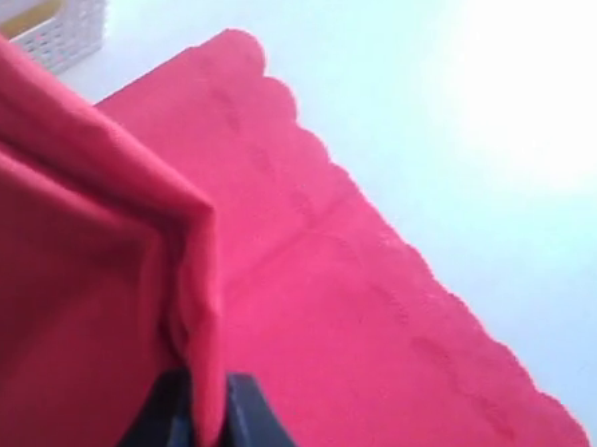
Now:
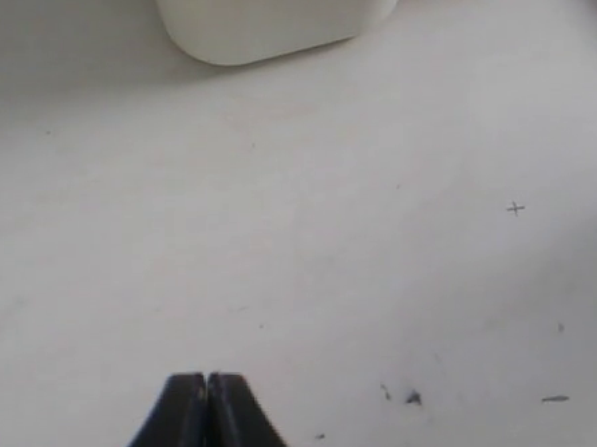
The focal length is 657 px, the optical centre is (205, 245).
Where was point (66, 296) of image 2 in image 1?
out of view
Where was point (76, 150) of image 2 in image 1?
out of view
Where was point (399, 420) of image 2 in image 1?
out of view
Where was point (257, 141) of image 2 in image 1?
out of view
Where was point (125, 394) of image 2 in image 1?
out of view
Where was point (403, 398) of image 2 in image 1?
out of view
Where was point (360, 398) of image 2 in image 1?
out of view
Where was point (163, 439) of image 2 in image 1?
on the gripper
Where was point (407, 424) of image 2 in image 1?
out of view
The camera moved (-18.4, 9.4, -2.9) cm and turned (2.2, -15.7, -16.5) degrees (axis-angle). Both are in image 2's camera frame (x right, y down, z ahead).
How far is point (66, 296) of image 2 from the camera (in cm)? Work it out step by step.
Same point in image 1: out of view, so can't triangulate
Depth by eye: about 36.7 cm
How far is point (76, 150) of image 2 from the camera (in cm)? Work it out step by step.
Same point in image 1: out of view, so can't triangulate
Depth by eye: about 40.7 cm
